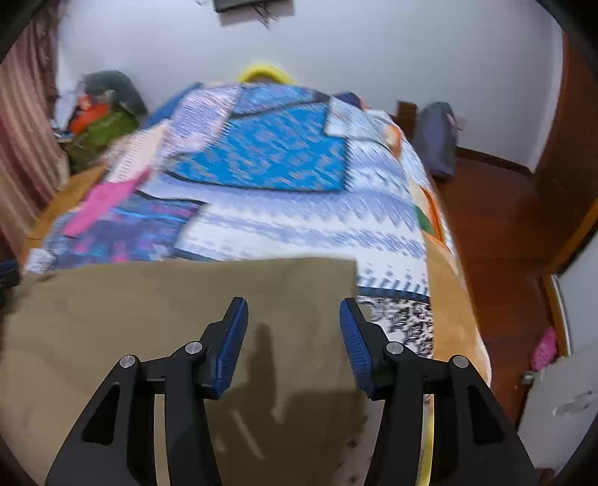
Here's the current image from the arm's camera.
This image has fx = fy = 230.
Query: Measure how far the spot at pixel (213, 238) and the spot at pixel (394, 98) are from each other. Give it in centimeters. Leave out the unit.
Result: 141.5
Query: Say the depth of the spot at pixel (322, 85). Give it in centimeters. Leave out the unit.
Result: 109.1
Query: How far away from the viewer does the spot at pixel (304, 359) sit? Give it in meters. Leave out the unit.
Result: 0.131
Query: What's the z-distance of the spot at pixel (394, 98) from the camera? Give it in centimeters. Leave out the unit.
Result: 107.2
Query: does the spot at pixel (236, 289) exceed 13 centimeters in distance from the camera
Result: yes
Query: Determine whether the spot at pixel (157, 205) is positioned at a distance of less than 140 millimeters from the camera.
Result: no
